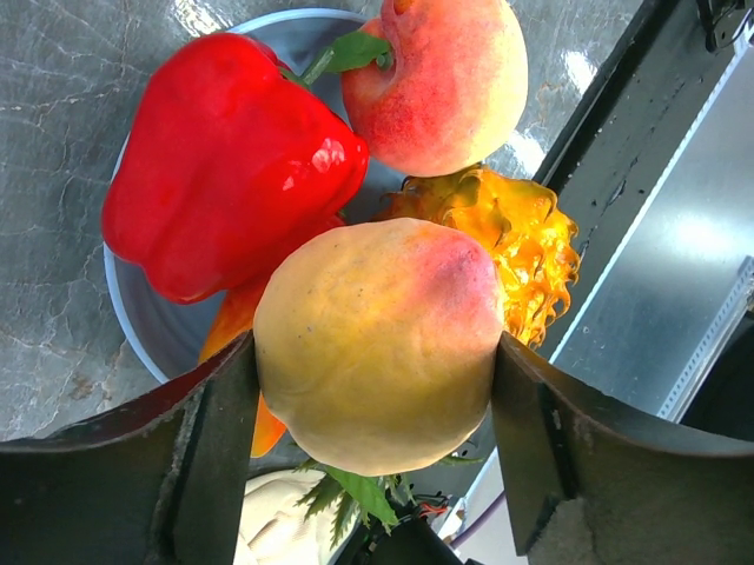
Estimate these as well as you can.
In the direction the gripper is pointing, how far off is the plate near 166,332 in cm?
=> 2.8
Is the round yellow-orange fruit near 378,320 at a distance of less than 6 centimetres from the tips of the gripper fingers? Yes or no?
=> yes
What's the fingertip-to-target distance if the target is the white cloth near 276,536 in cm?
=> 19.2
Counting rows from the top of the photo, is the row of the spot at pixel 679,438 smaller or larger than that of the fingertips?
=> larger
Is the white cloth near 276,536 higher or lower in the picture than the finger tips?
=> lower
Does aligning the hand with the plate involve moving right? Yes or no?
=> no
